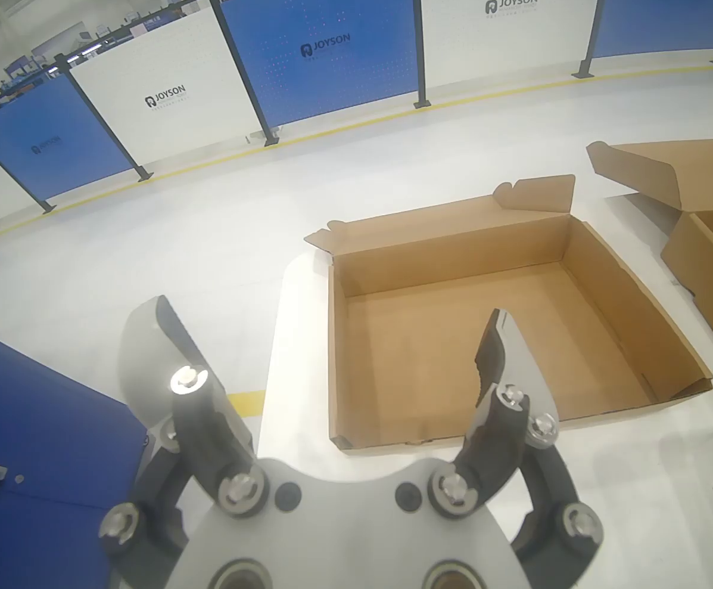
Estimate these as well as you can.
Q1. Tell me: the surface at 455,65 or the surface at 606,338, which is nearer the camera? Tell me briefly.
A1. The surface at 606,338, it seems.

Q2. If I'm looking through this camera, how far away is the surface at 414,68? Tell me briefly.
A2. Depth: 2.59 m.

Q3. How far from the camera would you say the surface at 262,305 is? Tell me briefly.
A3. 1.51 m from the camera.

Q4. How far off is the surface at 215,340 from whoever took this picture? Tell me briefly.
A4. Somewhere near 1.42 m.

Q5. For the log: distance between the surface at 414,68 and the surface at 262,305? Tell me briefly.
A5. Somewhere around 2.61 m.

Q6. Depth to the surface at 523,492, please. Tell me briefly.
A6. 0.24 m or so.

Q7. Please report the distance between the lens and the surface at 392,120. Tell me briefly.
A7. 2.74 m from the camera.

